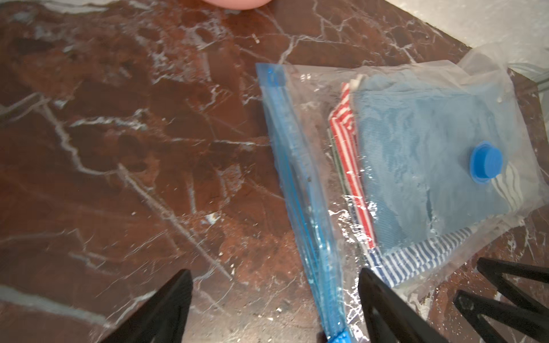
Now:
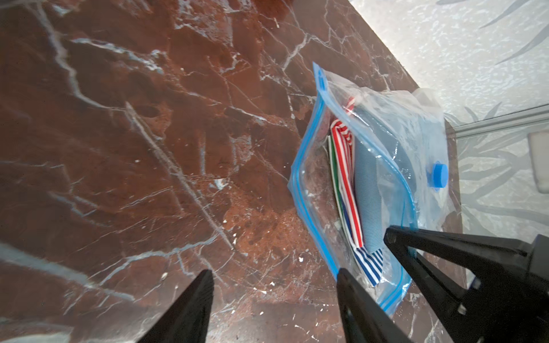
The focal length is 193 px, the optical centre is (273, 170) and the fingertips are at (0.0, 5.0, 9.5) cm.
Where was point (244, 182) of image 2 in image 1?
[237, 212]
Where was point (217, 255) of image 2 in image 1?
[216, 287]
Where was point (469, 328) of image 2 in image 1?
out of view
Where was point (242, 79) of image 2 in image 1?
[224, 109]
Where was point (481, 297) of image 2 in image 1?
out of view
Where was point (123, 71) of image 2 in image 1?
[113, 138]
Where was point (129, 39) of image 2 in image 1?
[115, 108]
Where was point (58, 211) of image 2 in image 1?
[77, 268]
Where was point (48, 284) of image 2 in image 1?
[77, 327]
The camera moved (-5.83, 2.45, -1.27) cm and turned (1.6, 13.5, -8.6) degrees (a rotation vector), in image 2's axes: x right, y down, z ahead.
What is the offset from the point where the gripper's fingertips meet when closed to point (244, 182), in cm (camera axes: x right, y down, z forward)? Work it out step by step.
Match in image 1: (237, 212)
Lens distortion: small
With the camera's turn undone = (237, 212) rotated by (-1.6, -13.5, 8.6) degrees = (179, 211)
Disparity in x = 179 - 244 = -65 px
Pixels from centre = 179 - 273 = -94 px
Depth = (focal length * move right - pixels from centre * move ahead) / disparity = (193 * (-5.83) - (-94) * (-1.27)) / (-65) = (-1125.19 - 119.38) / (-65) = -1244.57 / (-65) = 19.1 cm
Right of the camera = (x - centre x) * depth / focal length = (244 - 273) * 19.1 / 193 = -2.9 cm
Down from the camera = (y - centre y) * depth / focal length = (182 - 170) * 19.1 / 193 = 1.2 cm
Offset = (right, down, depth) - fingertips = (-2.9, 1.2, 19.1) - (0.0, 5.0, 9.5) = (-2.9, -3.8, 9.6) cm
Between the fingers? no
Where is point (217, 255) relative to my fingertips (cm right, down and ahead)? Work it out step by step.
Match in image 1: (216, 287)
Lens distortion: small
With the camera's turn undone = (216, 287) rotated by (-1.6, -13.5, 8.6) degrees = (140, 294)
Disparity in x = 140 - 217 = -77 px
Pixels from centre = 140 - 273 = -133 px
Depth = (focal length * move right - pixels from centre * move ahead) / disparity = (193 * (-5.83) - (-133) * (-1.27)) / (-77) = (-1125.19 - 168.91) / (-77) = -1294.1 / (-77) = 16.8 cm
Right of the camera ~ -4.9 cm
Down from the camera ~ 7.0 cm
Offset = (right, down, depth) - fingertips = (-4.9, 7.0, 16.8) - (0.0, 5.0, 9.5) = (-4.9, 2.0, 7.3) cm
Between the fingers? no
